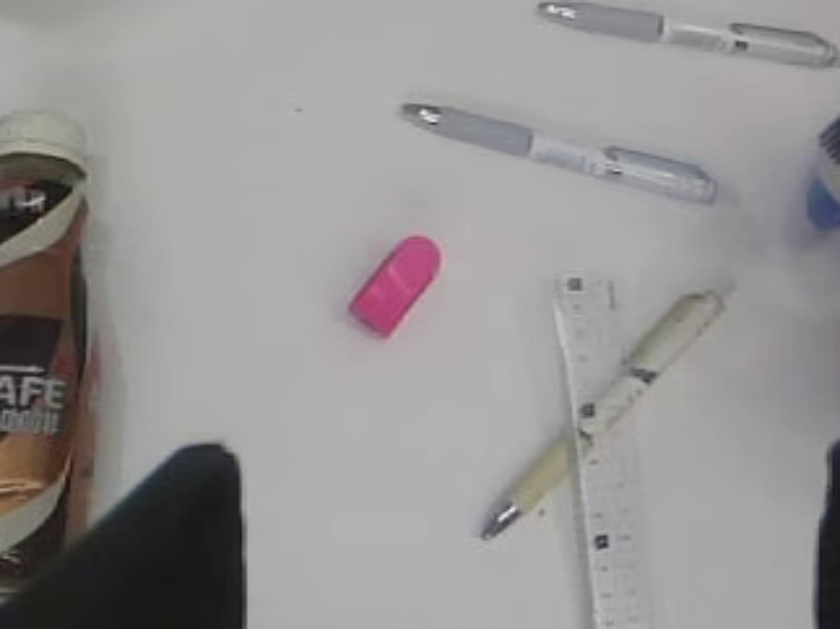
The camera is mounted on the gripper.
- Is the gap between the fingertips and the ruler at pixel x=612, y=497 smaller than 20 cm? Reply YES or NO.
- NO
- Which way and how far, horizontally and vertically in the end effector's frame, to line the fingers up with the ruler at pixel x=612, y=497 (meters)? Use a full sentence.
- In the gripper frame, pointing the fingers straight at the ruler at pixel x=612, y=497 calls for a shift of 0.035 m right and 0.215 m down.
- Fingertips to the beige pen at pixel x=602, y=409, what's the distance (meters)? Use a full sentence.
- Right now, the beige pen at pixel x=602, y=409 is 0.385 m from the gripper tips.
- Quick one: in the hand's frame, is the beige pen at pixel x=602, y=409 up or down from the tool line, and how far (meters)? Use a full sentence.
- The TCP, moving up or down in the tool frame to center on the beige pen at pixel x=602, y=409, needs to go 0.186 m down.
